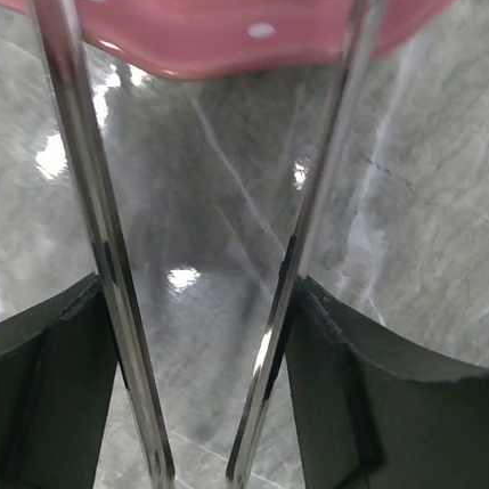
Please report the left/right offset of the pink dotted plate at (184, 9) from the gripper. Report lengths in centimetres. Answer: 0.5 left
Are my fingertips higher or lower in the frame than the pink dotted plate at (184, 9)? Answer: lower
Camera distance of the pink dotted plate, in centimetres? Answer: 11.8
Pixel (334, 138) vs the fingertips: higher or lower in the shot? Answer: higher
